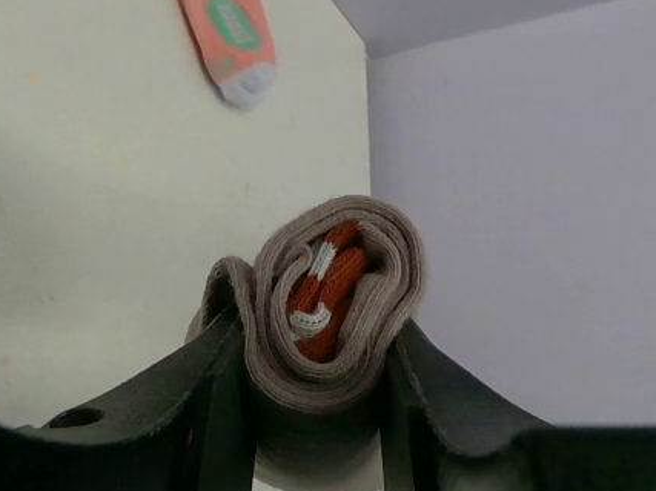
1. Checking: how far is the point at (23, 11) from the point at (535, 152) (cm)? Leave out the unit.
59.4
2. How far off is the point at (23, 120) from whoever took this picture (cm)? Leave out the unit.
32.1
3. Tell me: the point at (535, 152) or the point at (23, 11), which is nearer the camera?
point at (23, 11)
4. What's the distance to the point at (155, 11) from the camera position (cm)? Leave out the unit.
42.9
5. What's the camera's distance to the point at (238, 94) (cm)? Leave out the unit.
49.0
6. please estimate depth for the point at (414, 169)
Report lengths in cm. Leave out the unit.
81.2
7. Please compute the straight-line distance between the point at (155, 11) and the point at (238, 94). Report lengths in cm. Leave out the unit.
9.1
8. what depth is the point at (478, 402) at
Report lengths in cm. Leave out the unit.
8.1
